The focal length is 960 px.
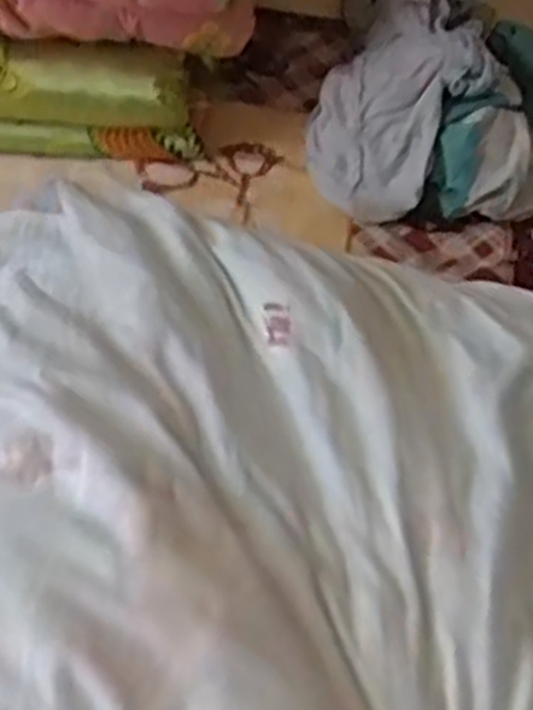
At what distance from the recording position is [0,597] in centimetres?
50.7

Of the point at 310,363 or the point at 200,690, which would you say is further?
the point at 310,363

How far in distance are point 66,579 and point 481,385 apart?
31.5 cm

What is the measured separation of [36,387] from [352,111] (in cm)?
50.5

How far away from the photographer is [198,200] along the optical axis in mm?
976

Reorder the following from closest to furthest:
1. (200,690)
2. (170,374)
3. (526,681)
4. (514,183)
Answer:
(200,690) < (526,681) < (170,374) < (514,183)

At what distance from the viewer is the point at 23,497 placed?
55.3 cm

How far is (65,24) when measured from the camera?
861 millimetres

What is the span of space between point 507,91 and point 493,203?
0.399 ft

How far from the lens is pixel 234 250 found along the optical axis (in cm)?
70.1

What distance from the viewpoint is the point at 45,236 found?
2.253ft

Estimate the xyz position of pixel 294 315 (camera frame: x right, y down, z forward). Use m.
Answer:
(0.019, -0.028, 0.671)

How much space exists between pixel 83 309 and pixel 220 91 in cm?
48.6

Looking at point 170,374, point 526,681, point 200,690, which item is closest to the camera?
point 200,690

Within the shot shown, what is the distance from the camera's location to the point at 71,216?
2.273ft

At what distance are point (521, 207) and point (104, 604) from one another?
0.636 m

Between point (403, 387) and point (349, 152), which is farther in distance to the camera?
point (349, 152)

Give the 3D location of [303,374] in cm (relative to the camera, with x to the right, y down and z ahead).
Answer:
(2.4, 1.3, 64.7)

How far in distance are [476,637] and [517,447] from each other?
0.137m

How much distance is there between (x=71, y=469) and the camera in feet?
1.866

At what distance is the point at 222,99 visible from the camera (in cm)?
105.6

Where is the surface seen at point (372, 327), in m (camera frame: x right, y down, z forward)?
(0.074, -0.020, 0.694)

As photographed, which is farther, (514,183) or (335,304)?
(514,183)
